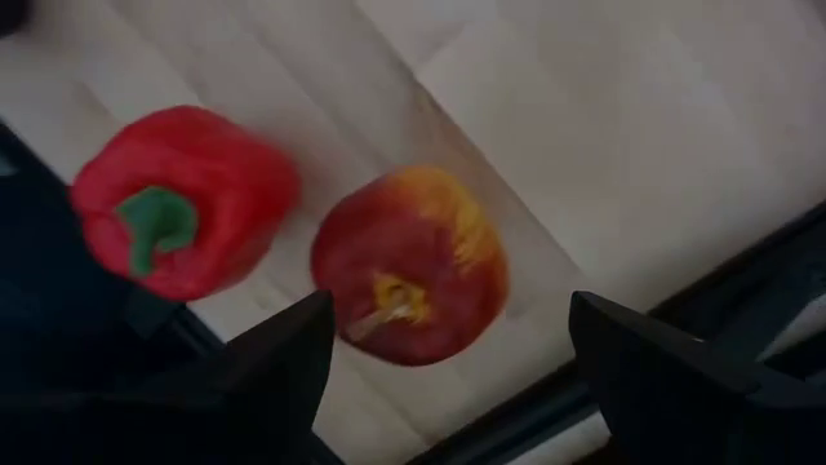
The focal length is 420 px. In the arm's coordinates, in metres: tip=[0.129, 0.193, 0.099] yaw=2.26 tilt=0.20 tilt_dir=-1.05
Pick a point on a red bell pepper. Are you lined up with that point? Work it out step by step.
Red bell pepper: at (185, 193)
Going straight down, the gripper lands at: (467, 262)
Error right in the image ≈ -0.105 m
Error up in the image ≈ 0.018 m
Image right, in the arm's axes = (cos(yaw), sin(yaw)) = (cos(2.26), sin(2.26)) = (-0.636, 0.772)
Image up, in the arm's axes = (-sin(yaw), cos(yaw)) = (-0.772, -0.636)
Move = error right × image right + error up × image up = -0.105 × (-0.636, 0.772) + 0.018 × (-0.772, -0.636) = (0.053, -0.093) m
Goal = tip + move = (0.129, 0.193) + (0.053, -0.093) = (0.182, 0.100) m
Length of the move = √(0.053² + (-0.093)²) = 0.107 m
Lined up (within 0.02 m)? 0.107 ≥ 0.02, so no
